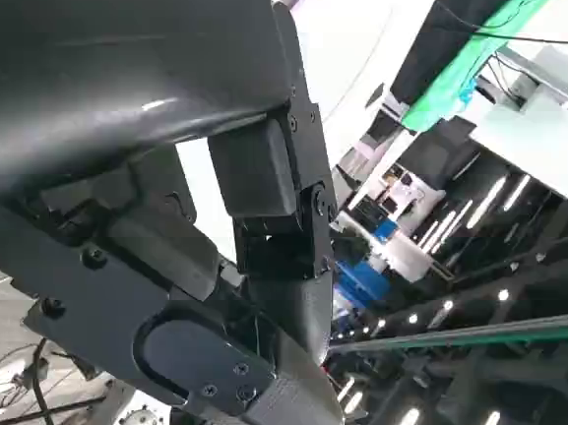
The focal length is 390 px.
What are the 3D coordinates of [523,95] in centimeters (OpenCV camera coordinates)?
(84.2, -41.3, 132.0)

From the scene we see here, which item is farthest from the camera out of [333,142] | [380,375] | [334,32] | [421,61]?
[380,375]

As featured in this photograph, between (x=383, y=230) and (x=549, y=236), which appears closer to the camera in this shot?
(x=549, y=236)

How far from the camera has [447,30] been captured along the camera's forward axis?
73.8 cm

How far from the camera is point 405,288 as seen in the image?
625.3cm

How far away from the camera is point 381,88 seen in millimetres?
701

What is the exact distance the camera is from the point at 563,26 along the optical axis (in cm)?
175.3

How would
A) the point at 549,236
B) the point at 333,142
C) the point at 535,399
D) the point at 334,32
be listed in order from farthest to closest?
the point at 549,236 > the point at 535,399 > the point at 333,142 > the point at 334,32

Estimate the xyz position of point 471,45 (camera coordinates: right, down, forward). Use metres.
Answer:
(0.363, -0.326, 0.731)

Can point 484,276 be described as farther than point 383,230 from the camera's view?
No

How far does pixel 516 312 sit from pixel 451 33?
172.87 inches

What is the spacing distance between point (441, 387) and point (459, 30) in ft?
16.243

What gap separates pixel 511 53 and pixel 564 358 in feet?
9.376

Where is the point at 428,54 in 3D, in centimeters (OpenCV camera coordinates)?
(30.9, -34.0, 81.1)

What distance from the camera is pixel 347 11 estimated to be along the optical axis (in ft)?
1.125

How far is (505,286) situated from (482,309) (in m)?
0.579

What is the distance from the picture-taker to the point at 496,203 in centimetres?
561.4

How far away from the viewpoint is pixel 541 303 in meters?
4.240

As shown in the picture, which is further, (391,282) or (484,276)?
(391,282)

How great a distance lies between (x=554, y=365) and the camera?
3042 mm

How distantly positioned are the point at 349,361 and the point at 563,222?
12.181 feet

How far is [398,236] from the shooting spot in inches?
247.46

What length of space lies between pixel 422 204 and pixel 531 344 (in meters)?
2.855
